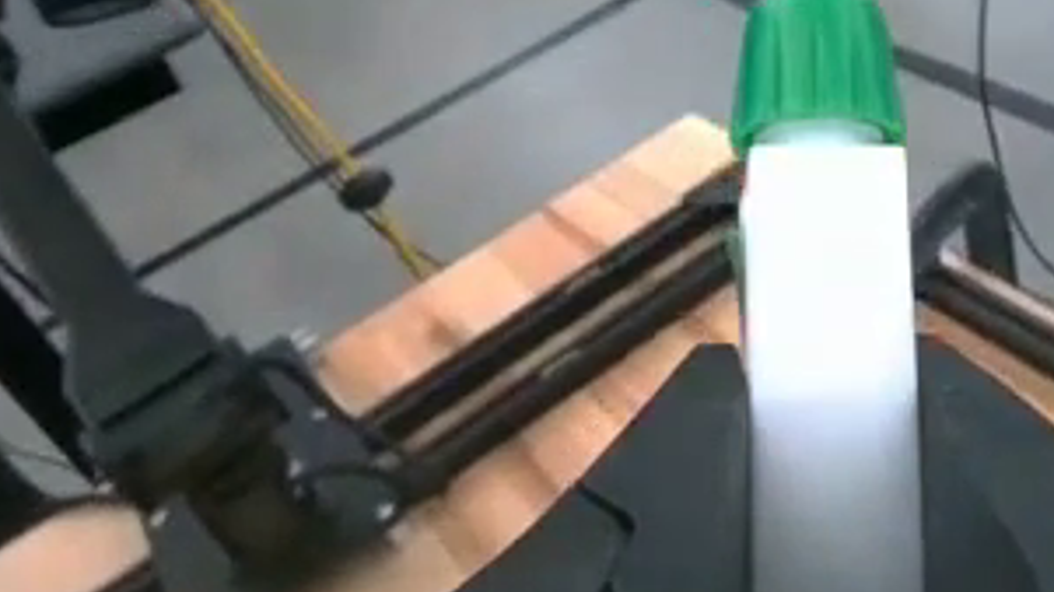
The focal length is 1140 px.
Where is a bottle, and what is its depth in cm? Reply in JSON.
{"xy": [824, 257], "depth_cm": 9.6}
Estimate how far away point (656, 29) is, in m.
2.94
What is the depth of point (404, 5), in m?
3.48
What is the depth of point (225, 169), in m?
2.91
